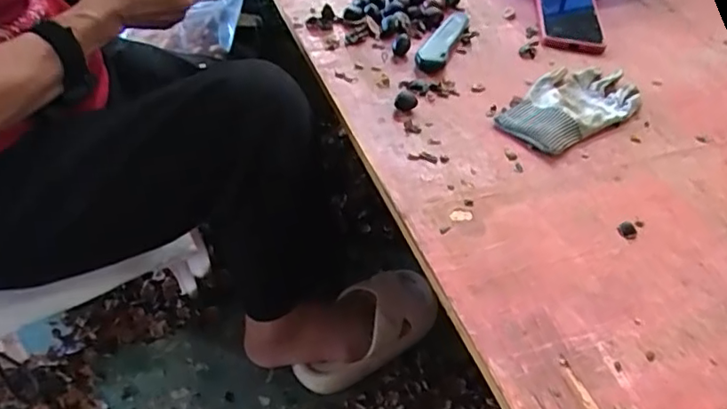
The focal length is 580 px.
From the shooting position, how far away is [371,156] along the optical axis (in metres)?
0.527

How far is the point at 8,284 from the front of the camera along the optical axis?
2.073ft

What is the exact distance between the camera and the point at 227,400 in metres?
0.779

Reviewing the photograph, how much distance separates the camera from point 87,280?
0.678 metres

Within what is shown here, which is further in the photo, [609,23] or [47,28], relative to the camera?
[609,23]

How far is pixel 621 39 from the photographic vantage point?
0.740m

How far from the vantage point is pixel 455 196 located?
496 mm

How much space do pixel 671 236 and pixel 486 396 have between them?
0.402 metres

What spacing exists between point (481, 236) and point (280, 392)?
1.478 ft

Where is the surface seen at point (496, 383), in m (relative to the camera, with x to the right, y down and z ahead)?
(0.085, 0.114, 0.367)

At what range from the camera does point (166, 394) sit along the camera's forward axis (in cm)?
77.4

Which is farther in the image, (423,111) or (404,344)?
(404,344)

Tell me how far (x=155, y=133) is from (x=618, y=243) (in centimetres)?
41.6

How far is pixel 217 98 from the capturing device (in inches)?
21.37

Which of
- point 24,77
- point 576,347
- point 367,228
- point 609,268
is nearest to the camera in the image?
point 576,347

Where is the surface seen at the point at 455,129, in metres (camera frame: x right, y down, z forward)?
(0.091, -0.074, 0.566)

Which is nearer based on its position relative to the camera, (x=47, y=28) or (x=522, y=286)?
(x=522, y=286)

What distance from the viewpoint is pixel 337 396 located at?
78.8cm

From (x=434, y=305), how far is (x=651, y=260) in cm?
45.1

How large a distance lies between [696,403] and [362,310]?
0.494 m

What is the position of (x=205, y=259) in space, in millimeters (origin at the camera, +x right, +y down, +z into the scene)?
(-246, 85, 896)

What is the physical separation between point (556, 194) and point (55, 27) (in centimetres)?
48.6

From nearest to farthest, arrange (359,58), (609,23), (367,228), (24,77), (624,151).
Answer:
(24,77)
(624,151)
(359,58)
(609,23)
(367,228)
